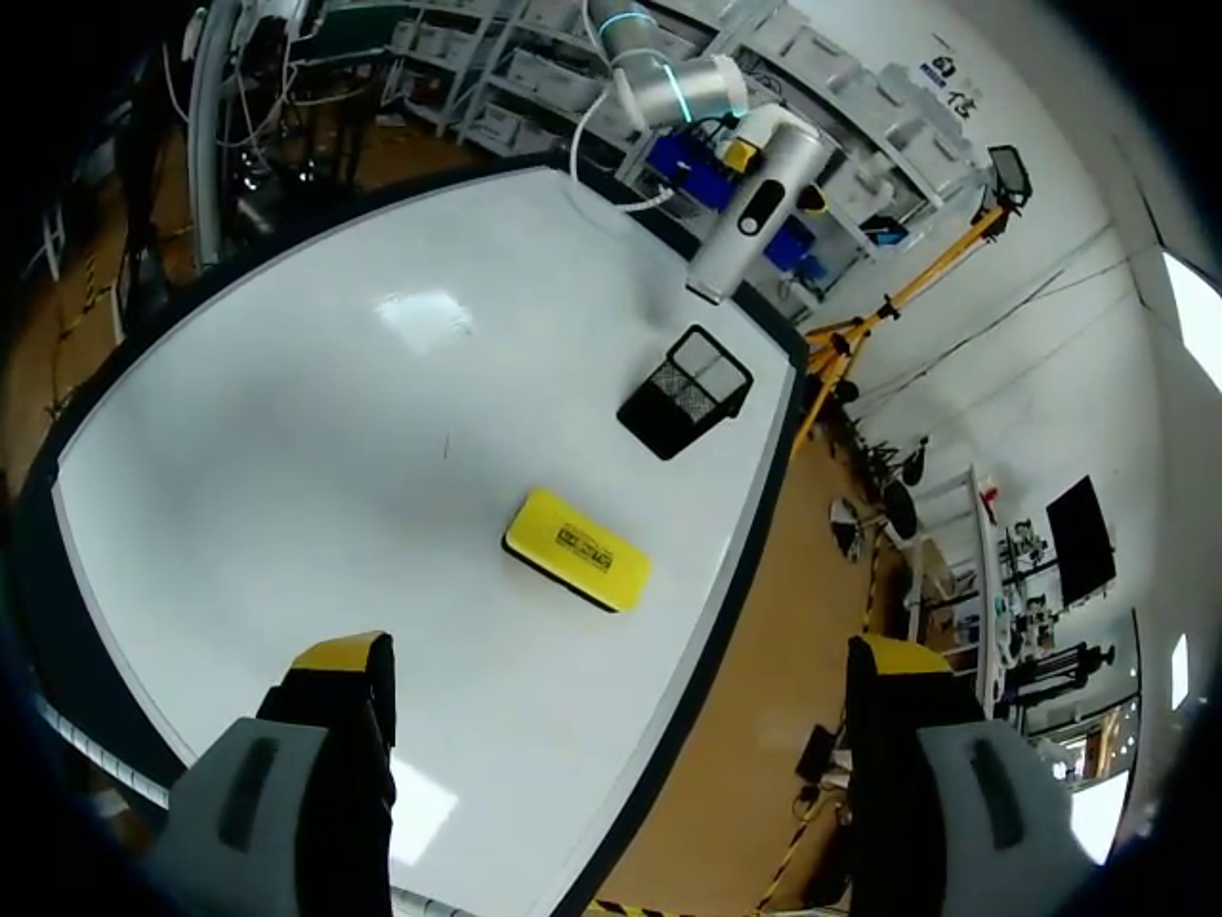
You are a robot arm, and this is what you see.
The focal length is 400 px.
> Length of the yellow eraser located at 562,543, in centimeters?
Around 10.5 cm.
